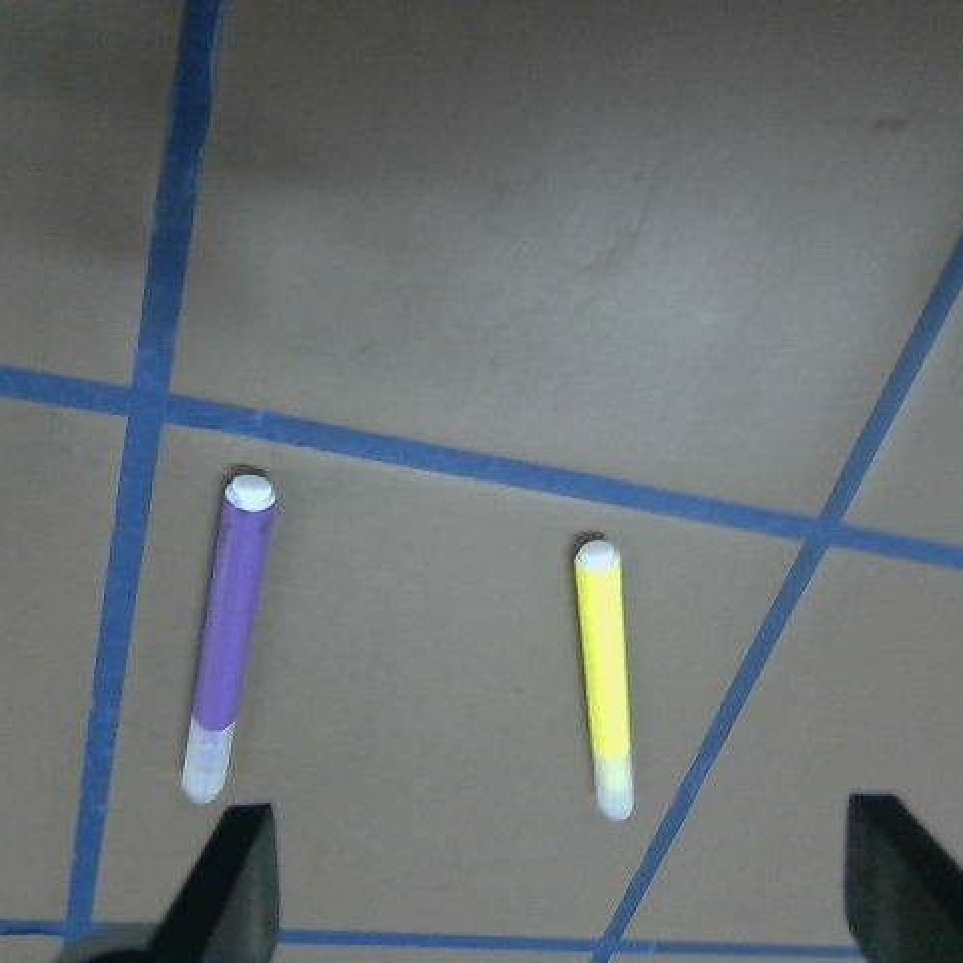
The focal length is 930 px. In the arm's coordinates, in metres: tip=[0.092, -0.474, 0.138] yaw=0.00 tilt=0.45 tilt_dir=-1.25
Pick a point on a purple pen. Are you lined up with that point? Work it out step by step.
Purple pen: at (247, 510)
Where the gripper would land: (446, 412)
Offset right in the image ≈ -0.064 m
Offset up in the image ≈ -0.021 m
Image right, in the arm's axes = (cos(yaw), sin(yaw)) = (cos(0.00), sin(0.00)) = (1.000, 0.000)
Image up, in the arm's axes = (-sin(yaw), cos(yaw)) = (0.000, 1.000)
Move = offset right × image right + offset up × image up = -0.064 × (1.000, 0.000) + (-0.021) × (0.000, 1.000) = (-0.064, -0.021) m
Goal = tip + move = (0.092, -0.474) + (-0.064, -0.021) = (0.028, -0.495) m
Distance to move = √((-0.064)² + (-0.021)²) = 0.067 m
Lined up (within 0.02 m)? 0.067 ≥ 0.02, so no
